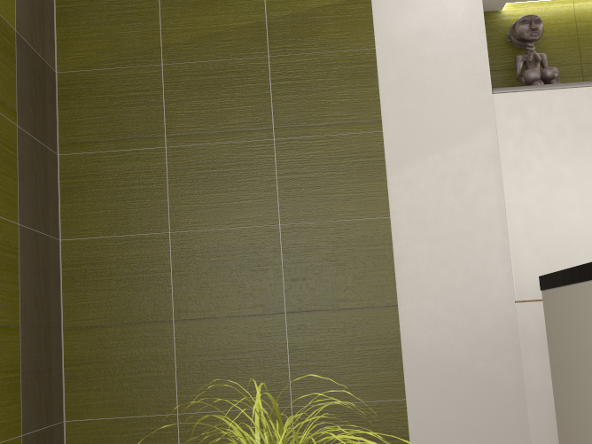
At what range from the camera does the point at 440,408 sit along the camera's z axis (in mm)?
3562

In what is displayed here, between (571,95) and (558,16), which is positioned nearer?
(571,95)

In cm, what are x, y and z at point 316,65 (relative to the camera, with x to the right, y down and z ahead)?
(10, -76, 381)

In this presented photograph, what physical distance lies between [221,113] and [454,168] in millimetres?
1142

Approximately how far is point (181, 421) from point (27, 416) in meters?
0.72

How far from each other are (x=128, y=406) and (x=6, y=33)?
1.72 m

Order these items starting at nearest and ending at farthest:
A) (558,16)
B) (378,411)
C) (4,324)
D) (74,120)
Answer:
(4,324), (378,411), (74,120), (558,16)

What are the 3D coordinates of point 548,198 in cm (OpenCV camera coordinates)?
(118, -11, 369)

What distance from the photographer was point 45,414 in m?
3.34

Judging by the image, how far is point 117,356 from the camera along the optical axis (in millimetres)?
3623

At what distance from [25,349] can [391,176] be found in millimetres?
1798

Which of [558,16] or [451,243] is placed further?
[558,16]

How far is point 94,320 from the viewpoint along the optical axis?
365 cm

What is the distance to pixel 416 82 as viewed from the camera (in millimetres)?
3787

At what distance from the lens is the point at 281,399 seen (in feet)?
11.7

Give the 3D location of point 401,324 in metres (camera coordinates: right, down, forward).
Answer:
(0.48, 0.47, 3.62)

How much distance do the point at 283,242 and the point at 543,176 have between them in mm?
1262

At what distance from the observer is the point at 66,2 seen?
3.88m

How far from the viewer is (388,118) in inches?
148

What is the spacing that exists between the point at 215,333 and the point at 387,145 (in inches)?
47.2

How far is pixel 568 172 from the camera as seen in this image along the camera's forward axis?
3.71 metres

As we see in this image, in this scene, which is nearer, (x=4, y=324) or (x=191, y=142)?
(x=4, y=324)

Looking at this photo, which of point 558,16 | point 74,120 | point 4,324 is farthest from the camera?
point 558,16
